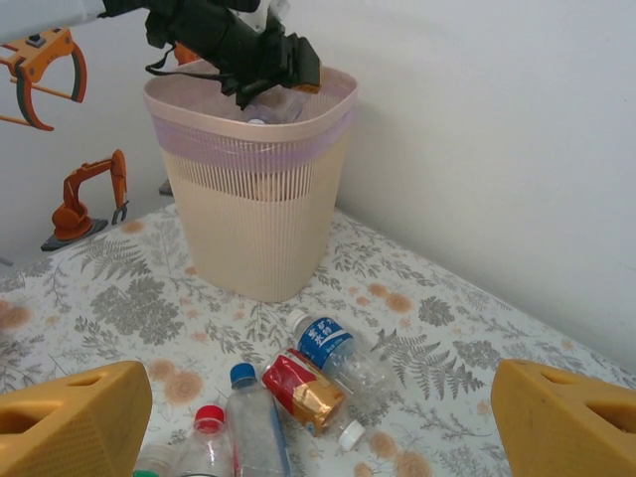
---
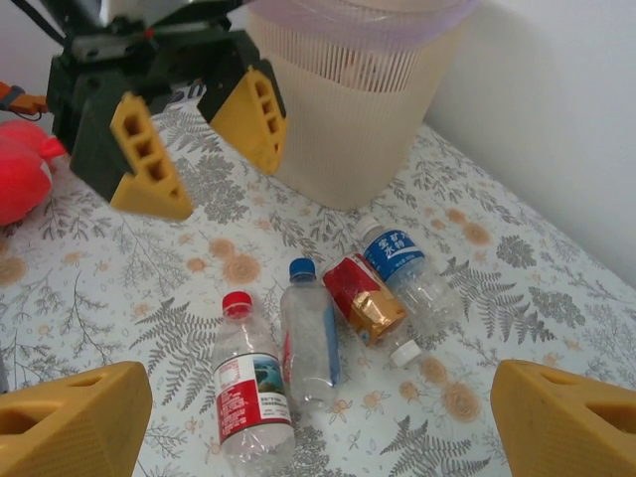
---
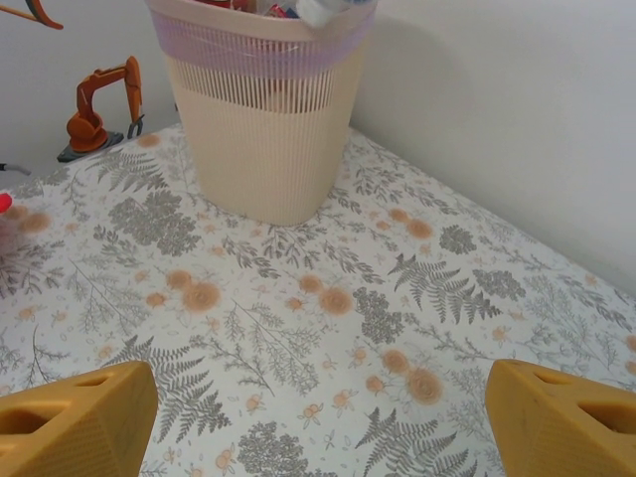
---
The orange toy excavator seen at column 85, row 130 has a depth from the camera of 721 mm.
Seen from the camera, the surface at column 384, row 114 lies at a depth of 788 mm.
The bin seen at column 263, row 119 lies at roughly 453 mm from the camera.
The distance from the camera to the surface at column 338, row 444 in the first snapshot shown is 452 mm.
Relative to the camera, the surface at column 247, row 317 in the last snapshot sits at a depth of 486 mm.
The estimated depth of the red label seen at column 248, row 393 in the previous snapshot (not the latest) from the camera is 330 mm.
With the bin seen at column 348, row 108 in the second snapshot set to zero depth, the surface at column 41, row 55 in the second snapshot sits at 155 mm.
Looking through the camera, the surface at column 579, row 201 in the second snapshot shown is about 611 mm away.
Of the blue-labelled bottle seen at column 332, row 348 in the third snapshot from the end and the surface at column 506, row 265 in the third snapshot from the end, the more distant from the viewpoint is the surface at column 506, row 265 in the third snapshot from the end.
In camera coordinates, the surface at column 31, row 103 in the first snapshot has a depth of 608 mm.
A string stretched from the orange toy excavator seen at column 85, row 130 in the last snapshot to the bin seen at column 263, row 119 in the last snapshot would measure 460 mm.
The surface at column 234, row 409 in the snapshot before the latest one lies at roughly 323 mm from the camera.
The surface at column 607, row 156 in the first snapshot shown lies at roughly 512 mm from the camera.
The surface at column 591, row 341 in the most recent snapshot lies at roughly 501 mm from the camera.
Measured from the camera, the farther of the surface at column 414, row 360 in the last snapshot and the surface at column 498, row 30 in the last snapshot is the surface at column 498, row 30 in the last snapshot.
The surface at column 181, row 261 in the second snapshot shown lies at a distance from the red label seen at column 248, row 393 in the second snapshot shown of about 215 mm.
